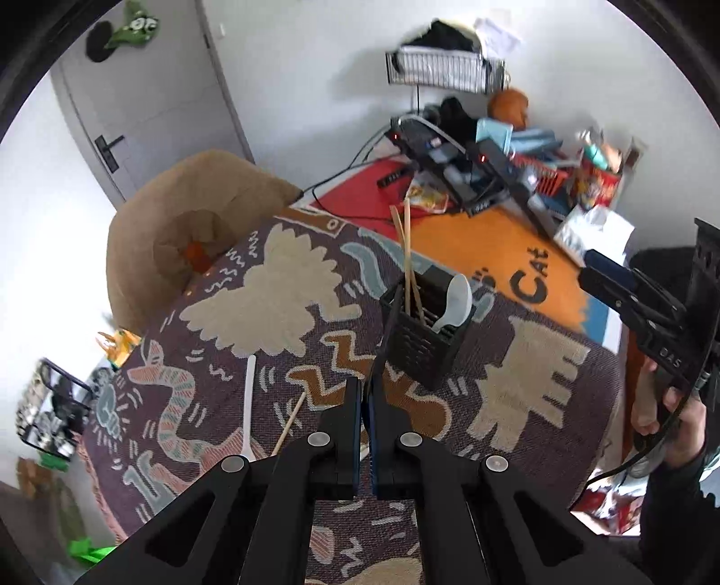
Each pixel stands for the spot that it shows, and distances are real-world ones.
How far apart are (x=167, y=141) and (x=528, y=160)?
161.9 centimetres

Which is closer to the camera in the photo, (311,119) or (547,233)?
(547,233)

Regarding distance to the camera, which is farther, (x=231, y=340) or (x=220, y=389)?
(x=231, y=340)

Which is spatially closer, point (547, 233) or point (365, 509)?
point (365, 509)

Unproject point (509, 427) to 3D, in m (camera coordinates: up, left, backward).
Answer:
(-0.131, -0.168, -0.266)

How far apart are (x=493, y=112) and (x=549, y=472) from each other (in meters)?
0.684

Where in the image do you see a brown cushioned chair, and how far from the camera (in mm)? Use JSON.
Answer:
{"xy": [189, 234], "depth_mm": 560}

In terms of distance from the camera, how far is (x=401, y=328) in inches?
9.73

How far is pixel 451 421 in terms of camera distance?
282 mm

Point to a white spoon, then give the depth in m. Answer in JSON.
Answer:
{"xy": [454, 301], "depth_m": 0.206}

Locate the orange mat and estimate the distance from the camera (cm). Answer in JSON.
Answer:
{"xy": [495, 252], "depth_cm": 41.8}

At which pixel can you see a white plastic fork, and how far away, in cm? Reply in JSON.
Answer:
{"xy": [249, 405], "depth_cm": 31.6}

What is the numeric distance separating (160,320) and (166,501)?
0.325m

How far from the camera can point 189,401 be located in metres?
0.328

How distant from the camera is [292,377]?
33.5 centimetres

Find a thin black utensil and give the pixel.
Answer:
[388, 330]

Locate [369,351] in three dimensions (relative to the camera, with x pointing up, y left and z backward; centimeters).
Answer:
(-4.8, -0.9, -34.4)

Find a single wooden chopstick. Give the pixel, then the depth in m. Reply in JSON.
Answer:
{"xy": [290, 422], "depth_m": 0.301}

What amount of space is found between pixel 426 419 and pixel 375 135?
0.923 metres

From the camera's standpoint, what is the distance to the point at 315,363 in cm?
34.3

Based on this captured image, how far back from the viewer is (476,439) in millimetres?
266

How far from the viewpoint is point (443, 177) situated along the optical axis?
456 mm

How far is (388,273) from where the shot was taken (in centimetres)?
40.6
